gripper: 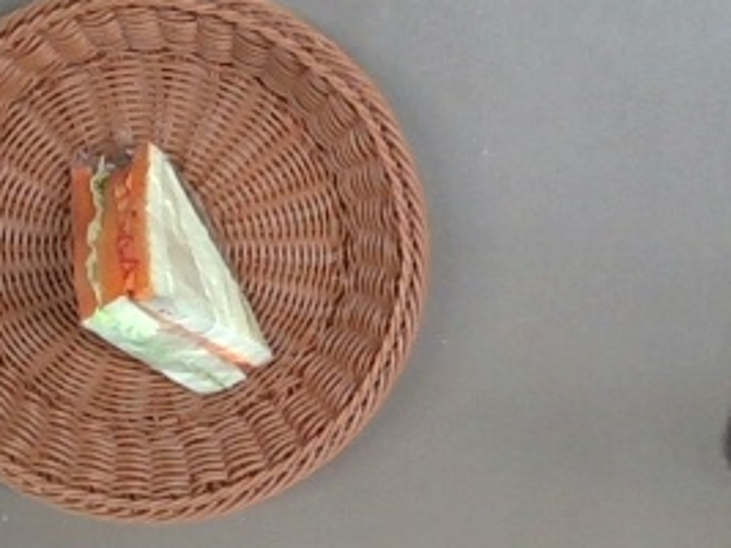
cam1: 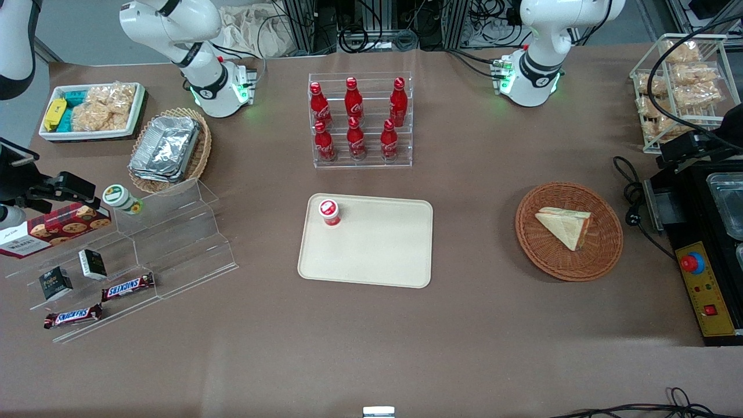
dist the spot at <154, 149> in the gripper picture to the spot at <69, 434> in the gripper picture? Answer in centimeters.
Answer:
17.3
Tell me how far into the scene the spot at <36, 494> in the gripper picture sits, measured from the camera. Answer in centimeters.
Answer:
56.2
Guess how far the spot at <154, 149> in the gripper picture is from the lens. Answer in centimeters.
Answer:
54.4
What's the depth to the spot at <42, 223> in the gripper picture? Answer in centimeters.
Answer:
57.3
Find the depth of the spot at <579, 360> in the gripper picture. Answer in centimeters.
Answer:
66.6
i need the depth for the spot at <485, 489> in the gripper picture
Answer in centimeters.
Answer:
67.3
